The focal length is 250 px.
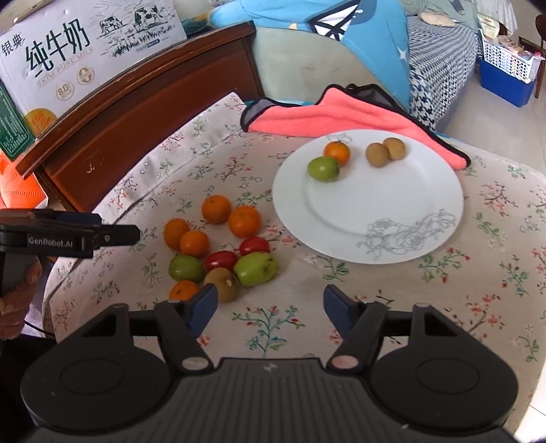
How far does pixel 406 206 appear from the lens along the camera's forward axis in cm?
22.4

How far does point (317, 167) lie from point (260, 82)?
1.180ft

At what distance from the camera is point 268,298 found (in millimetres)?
207

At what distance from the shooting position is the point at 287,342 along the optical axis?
0.587 ft

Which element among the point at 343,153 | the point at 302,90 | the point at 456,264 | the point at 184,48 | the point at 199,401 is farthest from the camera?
the point at 302,90

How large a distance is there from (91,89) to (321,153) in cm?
36.8

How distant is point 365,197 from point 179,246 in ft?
0.655

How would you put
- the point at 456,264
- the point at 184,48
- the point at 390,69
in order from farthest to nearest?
1. the point at 184,48
2. the point at 390,69
3. the point at 456,264

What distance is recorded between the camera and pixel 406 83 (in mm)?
305

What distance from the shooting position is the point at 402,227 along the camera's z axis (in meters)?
0.209

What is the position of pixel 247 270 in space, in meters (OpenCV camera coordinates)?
(-0.018, 0.034, 0.204)

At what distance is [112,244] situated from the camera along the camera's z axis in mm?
182

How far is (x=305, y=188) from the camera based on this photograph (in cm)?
27.1

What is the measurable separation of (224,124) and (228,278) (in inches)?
12.73

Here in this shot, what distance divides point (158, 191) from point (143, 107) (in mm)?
147

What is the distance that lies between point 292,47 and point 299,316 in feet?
1.459

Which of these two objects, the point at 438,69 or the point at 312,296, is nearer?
the point at 312,296

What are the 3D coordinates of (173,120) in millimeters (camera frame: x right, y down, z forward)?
(-167, -191, 395)

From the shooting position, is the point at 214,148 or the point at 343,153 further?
the point at 214,148

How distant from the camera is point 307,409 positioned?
41 millimetres

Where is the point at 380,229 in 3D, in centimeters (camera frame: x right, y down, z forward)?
(10.1, 0.0, 21.5)

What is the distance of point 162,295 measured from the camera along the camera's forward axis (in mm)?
235

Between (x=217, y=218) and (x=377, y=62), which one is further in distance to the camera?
(x=377, y=62)
